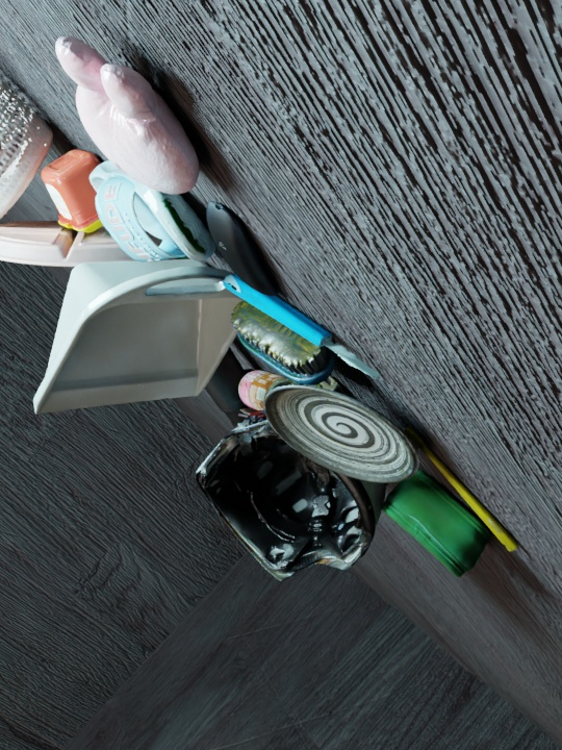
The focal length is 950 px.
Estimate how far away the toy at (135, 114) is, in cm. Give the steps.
Opposite edges: (64, 36), (178, 194)
Physical span across the line of sight ~ 15.7 cm
Span in the image = sqrt((178 - 64)**2 + (194 - 36)**2) = 195 px
Depth = focal length * physical span / span in the image = 950 * 15.7 / 195 = 76.5 cm
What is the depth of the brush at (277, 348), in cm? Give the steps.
Opposite edges: (232, 321), (329, 379)
Physical span across the line of sight ~ 12.0 cm
Span in the image = sqrt((329 - 232)**2 + (379 - 321)**2) = 113 px
Depth = focal length * physical span / span in the image = 950 * 12.0 / 113 = 100.9 cm
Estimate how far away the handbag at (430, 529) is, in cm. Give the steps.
Opposite edges: (397, 485), (479, 558)
Physical span across the line of sight ~ 13.2 cm
Span in the image = sqrt((479 - 397)**2 + (558 - 485)**2) = 110 px
Depth = focal length * physical span / span in the image = 950 * 13.2 / 110 = 114.0 cm
